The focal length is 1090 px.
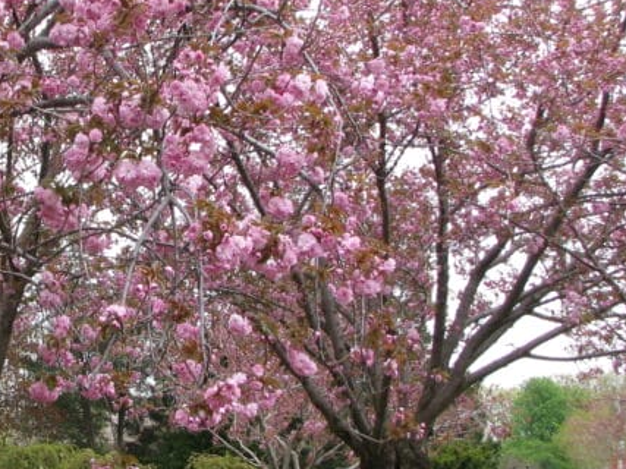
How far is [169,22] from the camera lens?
17.4ft

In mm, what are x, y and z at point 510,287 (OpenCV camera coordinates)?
(1828, 500, 10710)

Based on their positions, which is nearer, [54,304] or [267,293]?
[54,304]

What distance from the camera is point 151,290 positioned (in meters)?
4.99

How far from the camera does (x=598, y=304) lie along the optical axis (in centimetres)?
962

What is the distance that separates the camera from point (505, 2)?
9.88 m

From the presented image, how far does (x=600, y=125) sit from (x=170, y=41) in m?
4.77

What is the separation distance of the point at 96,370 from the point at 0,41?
1.79 metres

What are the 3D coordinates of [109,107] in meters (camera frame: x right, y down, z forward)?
(-0.77, -0.48, 4.08)

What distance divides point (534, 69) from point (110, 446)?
914 inches

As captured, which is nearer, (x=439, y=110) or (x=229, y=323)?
(x=229, y=323)

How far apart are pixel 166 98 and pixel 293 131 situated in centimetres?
159

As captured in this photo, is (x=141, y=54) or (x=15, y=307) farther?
(x=15, y=307)

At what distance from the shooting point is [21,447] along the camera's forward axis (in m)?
22.3

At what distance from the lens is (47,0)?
5446mm

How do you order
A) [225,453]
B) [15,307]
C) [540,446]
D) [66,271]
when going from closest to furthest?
[66,271], [15,307], [225,453], [540,446]

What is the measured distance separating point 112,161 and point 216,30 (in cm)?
72

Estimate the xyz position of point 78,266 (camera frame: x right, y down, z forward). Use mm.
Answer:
(-1545, 211, 7069)

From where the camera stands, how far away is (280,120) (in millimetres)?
4818

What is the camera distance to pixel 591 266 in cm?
852

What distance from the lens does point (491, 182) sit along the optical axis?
8.70 m

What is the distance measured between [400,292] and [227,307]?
3674 millimetres

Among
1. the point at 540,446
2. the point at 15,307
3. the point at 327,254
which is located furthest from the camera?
the point at 540,446
